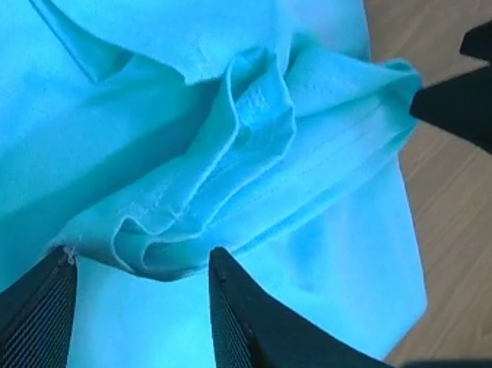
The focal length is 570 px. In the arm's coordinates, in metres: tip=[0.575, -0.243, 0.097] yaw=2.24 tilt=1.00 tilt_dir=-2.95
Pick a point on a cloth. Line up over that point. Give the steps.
Cloth: pixel (105, 24)
Going straight down, the gripper lands at: (116, 252)
Error right in the image ≈ 0.017 m
Error up in the image ≈ 0.071 m
Image right, in the arm's axes = (cos(yaw), sin(yaw)) = (cos(2.24), sin(2.24)) = (-0.620, 0.784)
Image up, in the arm's axes = (-sin(yaw), cos(yaw)) = (-0.784, -0.620)
Move = error right × image right + error up × image up = 0.017 × (-0.620, 0.784) + 0.071 × (-0.784, -0.620) = (-0.066, -0.031) m
New position = tip + move = (0.575, -0.243) + (-0.066, -0.031) = (0.509, -0.274) m
Distance to move = √((-0.066)² + (-0.031)²) = 0.073 m
Lined up before moving (within 0.02 m)? 0.073 ≥ 0.02, so no
